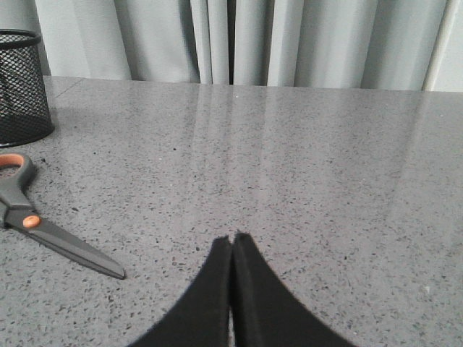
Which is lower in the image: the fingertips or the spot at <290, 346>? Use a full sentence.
In the image, the spot at <290, 346> appears lower than the fingertips.
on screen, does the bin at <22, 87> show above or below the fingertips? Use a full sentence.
In the image, the bin at <22, 87> is above the fingertips.
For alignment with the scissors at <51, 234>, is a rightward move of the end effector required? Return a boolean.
false
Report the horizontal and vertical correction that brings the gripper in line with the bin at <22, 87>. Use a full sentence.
To point right at the bin at <22, 87>, I need to shift 198 millimetres left and 22 millimetres up.
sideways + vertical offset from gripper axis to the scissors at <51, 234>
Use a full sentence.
Aligning the claw with the scissors at <51, 234> in the tool frame takes 116 millimetres left and 50 millimetres down.
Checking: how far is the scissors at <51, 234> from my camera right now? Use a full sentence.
The depth at the scissors at <51, 234> is 228 millimetres.
